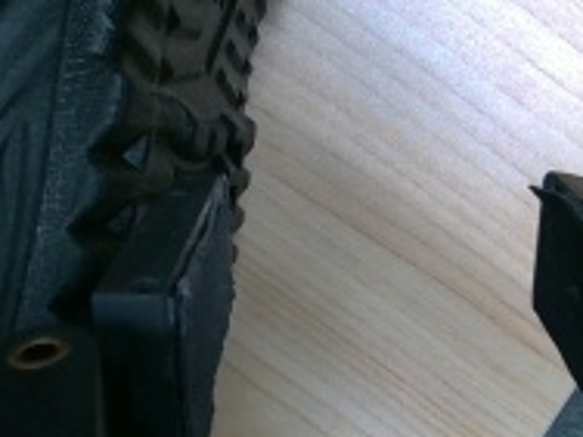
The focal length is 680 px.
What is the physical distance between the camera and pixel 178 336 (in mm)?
68

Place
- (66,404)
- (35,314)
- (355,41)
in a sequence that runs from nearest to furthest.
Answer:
(66,404)
(35,314)
(355,41)

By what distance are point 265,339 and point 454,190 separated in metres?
0.063

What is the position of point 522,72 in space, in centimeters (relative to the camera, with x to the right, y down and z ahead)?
(6.3, -4.0, 17.8)

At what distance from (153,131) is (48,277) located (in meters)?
0.025

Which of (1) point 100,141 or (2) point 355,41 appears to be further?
(2) point 355,41

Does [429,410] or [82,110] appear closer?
[82,110]

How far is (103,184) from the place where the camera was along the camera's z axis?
0.085 m

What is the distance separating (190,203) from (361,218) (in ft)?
0.316

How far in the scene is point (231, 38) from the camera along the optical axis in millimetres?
132

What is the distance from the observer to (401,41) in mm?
176

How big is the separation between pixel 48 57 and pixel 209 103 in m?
0.043

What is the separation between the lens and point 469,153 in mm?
178

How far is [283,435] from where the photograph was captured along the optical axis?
177 millimetres

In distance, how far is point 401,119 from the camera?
0.177m

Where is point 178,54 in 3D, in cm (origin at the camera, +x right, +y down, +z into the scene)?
(-1.8, -2.6, 10.5)

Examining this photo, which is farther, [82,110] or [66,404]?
[82,110]

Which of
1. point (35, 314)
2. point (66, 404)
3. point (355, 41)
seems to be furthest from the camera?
point (355, 41)

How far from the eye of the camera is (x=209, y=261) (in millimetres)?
82

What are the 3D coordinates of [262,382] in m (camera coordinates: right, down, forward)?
(-0.007, 0.042, 0.176)

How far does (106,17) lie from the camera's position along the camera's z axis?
8.6cm

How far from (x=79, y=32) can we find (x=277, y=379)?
0.373 ft
